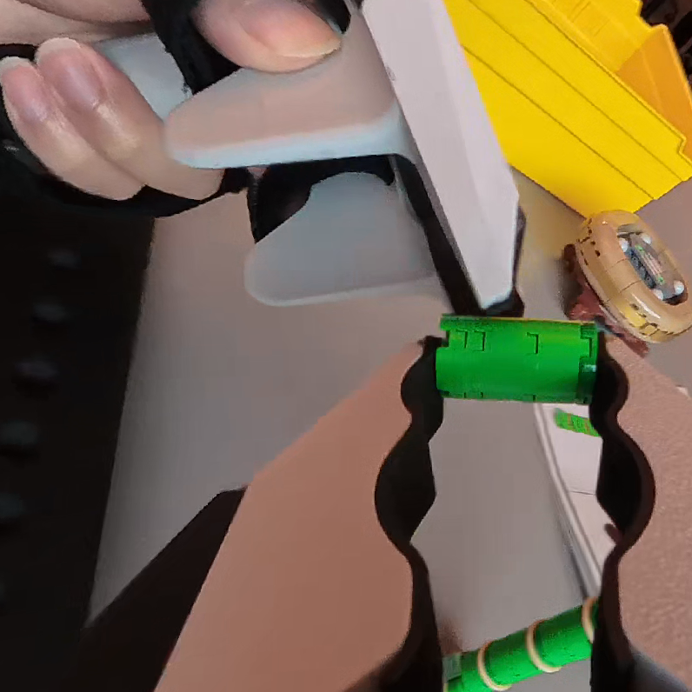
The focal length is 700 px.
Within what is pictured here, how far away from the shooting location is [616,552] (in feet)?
0.25

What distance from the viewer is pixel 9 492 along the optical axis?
20.7 centimetres

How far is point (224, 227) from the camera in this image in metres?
0.33

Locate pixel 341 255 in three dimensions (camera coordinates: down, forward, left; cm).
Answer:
(-2.1, 17.7, -0.1)

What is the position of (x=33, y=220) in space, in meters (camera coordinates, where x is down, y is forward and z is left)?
(-0.038, 0.259, 0.093)

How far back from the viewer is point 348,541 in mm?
87

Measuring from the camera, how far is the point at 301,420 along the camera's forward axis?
29.2cm

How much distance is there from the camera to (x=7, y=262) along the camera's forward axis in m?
0.25

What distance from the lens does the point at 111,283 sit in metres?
0.26

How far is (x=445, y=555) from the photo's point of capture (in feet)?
0.94

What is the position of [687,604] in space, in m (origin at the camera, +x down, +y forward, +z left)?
(0.028, 0.068, -0.037)

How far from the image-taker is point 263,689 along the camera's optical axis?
0.07m
